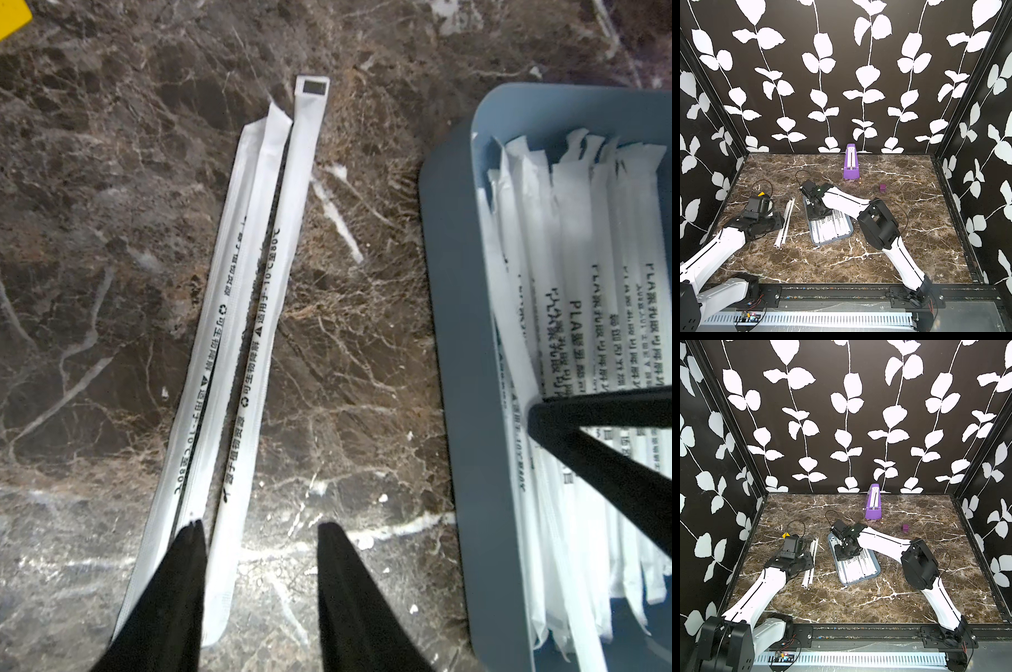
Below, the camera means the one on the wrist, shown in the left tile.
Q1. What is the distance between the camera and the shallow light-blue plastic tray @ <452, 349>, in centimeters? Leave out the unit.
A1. 19.3

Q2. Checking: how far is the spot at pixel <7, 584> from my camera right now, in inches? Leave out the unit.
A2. 4.7

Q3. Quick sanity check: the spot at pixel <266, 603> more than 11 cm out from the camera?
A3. Yep.

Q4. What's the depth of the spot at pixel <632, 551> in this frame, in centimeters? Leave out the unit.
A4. 24.7

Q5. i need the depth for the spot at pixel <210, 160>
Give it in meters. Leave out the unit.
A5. 0.155

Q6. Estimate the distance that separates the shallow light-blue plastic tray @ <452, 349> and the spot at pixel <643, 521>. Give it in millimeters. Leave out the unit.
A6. 81

